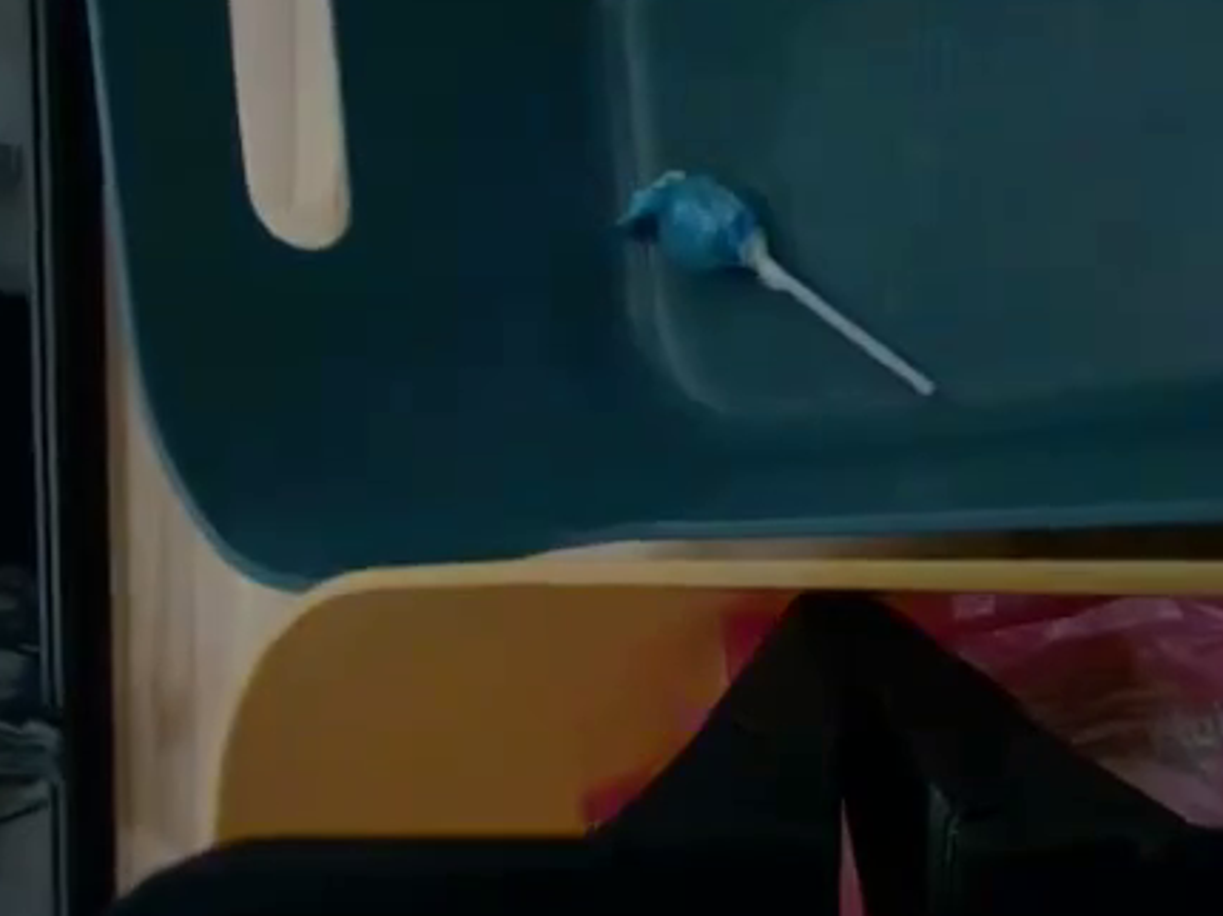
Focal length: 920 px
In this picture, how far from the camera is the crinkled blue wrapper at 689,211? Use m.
0.227 m
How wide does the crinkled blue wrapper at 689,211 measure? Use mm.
22 mm
